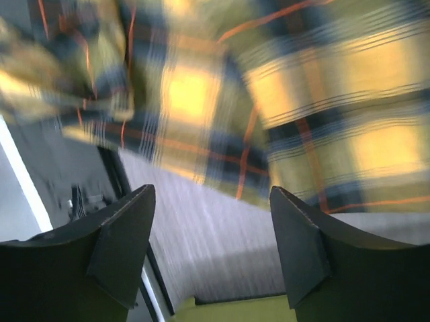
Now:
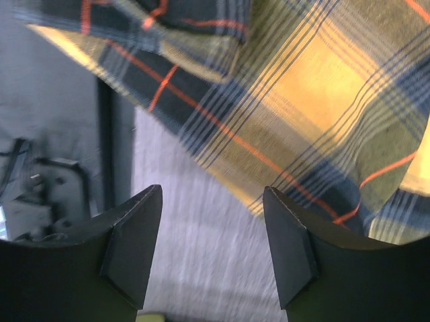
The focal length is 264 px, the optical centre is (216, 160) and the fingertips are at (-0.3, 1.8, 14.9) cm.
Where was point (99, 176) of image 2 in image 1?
[116, 200]
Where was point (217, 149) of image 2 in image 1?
[160, 151]
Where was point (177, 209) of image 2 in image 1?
[168, 204]
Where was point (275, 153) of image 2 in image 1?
[189, 140]
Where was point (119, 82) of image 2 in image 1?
[104, 141]
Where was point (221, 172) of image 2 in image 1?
[168, 163]
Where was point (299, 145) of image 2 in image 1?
[197, 130]
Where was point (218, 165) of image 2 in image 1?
[164, 160]
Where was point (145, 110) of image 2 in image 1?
[120, 148]
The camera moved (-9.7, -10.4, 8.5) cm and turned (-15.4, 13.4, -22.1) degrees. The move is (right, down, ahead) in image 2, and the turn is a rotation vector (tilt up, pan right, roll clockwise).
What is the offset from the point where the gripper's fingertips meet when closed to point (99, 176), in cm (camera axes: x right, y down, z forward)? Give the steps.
Same point in image 1: (116, 200)
Lens distortion: small
Corrected for the turn = (116, 200) rotated by (15.4, -13.4, 22.1) degrees = (41, 71)
Shift in y = 71 - 176 = -105 px
Pixels from centre = 71 - 160 = -89 px
Depth = (focal length * move down - pixels from centre * move ahead) / shift = (264 * (-10.4) - (-89) * 8.5) / (-105) = (-2745.6 - (-756.5)) / (-105) = -1989.1 / (-105) = 18.9 cm
Right of the camera = (x - centre x) * depth / focal length = (99 - 216) * 18.9 / 264 = -8.4 cm
Down from the camera = (y - centre y) * depth / focal length = (176 - 160) * 18.9 / 264 = 1.1 cm
Offset = (right, down, depth) - fingertips = (-8.4, 1.1, 18.9) - (-0.3, 1.8, 14.9) = (-8.1, -0.7, 4.0) cm
Would the fingertips close on that exact spot? no
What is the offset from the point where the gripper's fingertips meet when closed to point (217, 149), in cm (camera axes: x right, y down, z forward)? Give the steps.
Same point in image 1: (160, 151)
Lens distortion: small
Corrected for the turn = (160, 151) rotated by (15.4, -13.4, 22.1) degrees = (110, 38)
Shift in y = 38 - 149 = -111 px
Pixels from centre = 38 - 160 = -122 px
Depth = (focal length * move down - pixels from centre * move ahead) / shift = (264 * (-10.4) - (-122) * 8.5) / (-111) = (-2745.6 - (-1037)) / (-111) = -1708.6 / (-111) = 15.4 cm
Right of the camera = (x - centre x) * depth / focal length = (217 - 216) * 15.4 / 264 = 0.1 cm
Down from the camera = (y - centre y) * depth / focal length = (149 - 160) * 15.4 / 264 = -0.6 cm
Offset = (right, down, depth) - fingertips = (0.1, -0.6, 15.4) - (-0.3, 1.8, 14.9) = (0.4, -2.4, 0.5) cm
Would the fingertips close on that exact spot? no
